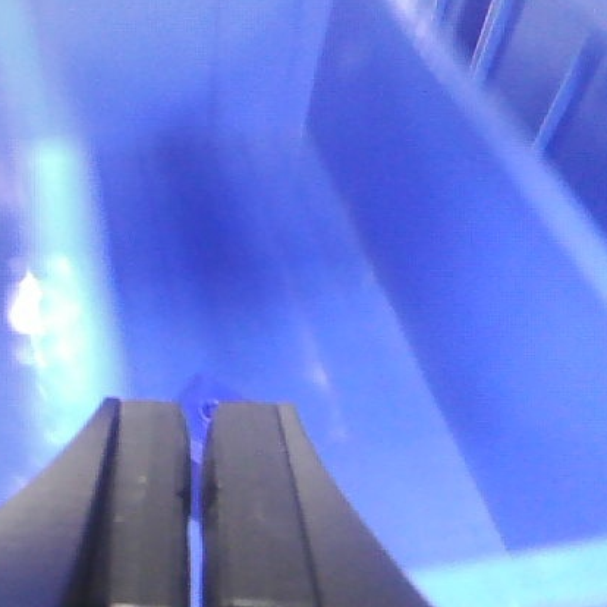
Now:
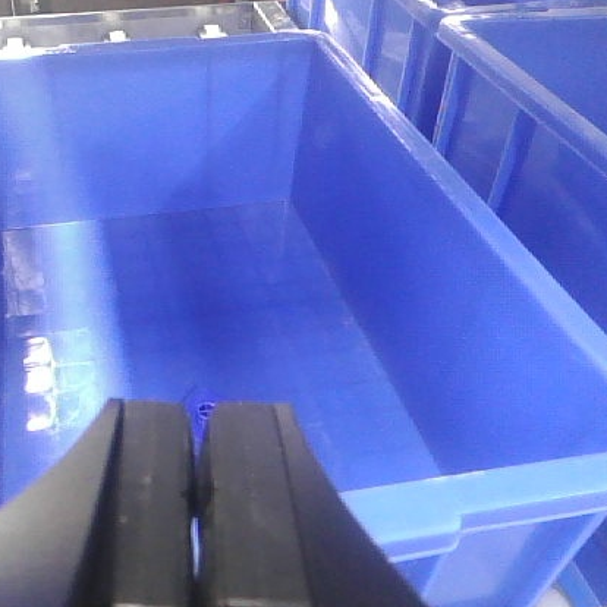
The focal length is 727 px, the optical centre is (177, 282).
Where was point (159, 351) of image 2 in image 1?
[157, 314]
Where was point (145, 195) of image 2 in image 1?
[143, 126]
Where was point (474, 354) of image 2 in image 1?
[524, 349]
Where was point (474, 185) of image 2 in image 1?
[520, 117]
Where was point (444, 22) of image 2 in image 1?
out of view
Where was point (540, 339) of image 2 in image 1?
out of view
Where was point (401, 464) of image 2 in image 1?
[425, 454]
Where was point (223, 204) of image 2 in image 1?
[230, 136]
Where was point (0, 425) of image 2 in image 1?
out of view
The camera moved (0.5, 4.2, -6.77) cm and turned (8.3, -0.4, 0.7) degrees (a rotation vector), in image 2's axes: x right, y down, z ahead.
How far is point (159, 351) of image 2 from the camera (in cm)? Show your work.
Same point in image 1: (157, 314)
Lens distortion: small
With the camera's turn undone = (157, 314) rotated by (-8.3, 0.4, -0.7) degrees = (163, 421)
Shift in y = 421 - 351 = 70 px
Pixels from centre = 421 - 282 = 139 px
Depth = (focal length × move down - pixels from centre × move ahead) / shift = (727 × 4.2 - 139 × (-6.77)) / 70 = (3053.4 - (-941.03)) / 70 = 3994.43 / 70 = 57.1 cm
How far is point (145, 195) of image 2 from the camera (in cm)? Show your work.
Same point in image 1: (143, 126)
Lens distortion: small
With the camera's turn undone = (143, 126) rotated by (-8.3, 0.4, -0.7) degrees = (147, 234)
Shift in y = 234 - 195 = 39 px
Pixels from centre = 234 - 282 = -48 px
Depth = (focal length × move down - pixels from centre × move ahead) / shift = (727 × 4.2 - (-48) × (-6.77)) / 39 = (3053.4 - 324.96) / 39 = 2728.44 / 39 = 70.0 cm
